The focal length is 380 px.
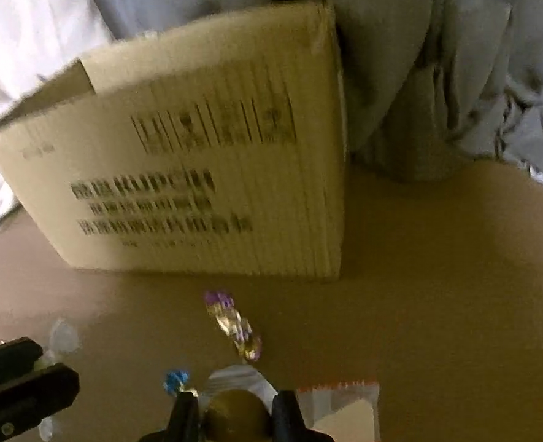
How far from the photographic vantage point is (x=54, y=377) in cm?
11.1

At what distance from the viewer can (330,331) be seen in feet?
0.71

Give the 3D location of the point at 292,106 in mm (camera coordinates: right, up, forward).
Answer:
(10, 52, 164)

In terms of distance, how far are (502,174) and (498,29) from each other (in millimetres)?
148

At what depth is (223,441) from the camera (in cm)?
9.8

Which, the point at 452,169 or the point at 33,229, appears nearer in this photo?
the point at 452,169

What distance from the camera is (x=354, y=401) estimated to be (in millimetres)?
172

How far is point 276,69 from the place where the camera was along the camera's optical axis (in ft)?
0.50

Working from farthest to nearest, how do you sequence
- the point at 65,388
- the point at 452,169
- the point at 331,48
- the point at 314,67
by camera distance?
the point at 452,169, the point at 331,48, the point at 314,67, the point at 65,388

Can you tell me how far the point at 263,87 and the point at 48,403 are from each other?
0.15m

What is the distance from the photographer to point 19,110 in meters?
0.24

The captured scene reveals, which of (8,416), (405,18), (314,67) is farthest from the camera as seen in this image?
(405,18)

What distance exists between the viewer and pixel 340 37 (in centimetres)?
25.6

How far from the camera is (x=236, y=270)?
255mm

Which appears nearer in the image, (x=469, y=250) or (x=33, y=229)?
(x=469, y=250)

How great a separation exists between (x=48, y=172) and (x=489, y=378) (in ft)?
0.98

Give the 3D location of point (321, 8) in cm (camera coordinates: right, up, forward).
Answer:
(3.9, 16.0, 24.9)

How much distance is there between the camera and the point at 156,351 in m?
0.22

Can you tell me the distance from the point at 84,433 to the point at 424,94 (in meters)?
0.32

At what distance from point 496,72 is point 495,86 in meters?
0.02

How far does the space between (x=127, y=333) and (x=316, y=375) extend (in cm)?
13.3

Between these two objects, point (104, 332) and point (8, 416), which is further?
point (104, 332)

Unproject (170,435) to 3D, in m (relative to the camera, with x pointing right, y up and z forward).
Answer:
(-0.025, -0.053, 0.082)
